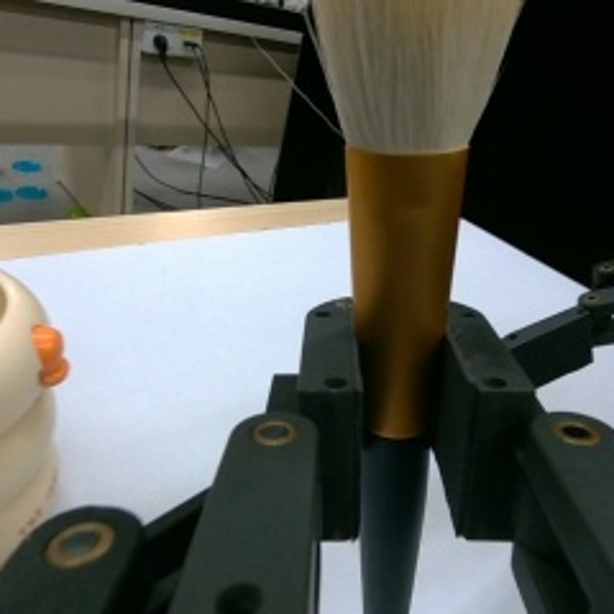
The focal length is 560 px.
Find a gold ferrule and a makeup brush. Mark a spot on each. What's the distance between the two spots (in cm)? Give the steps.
Gold ferrule: pixel (402, 185), depth ~ 7.7 cm
Makeup brush: pixel (410, 52), depth ~ 6.7 cm
Difference across the image ~ 1.4 cm
Depth difference = 7.7 - 6.7 = 1.0 cm
Straight-line distance = sqrt(difference across the image**2 + depth difference**2) = sqrt(1.4**2 + 1.0**2) = 1.7 cm
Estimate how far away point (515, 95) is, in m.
1.169
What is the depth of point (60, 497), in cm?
24.2
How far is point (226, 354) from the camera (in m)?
0.357
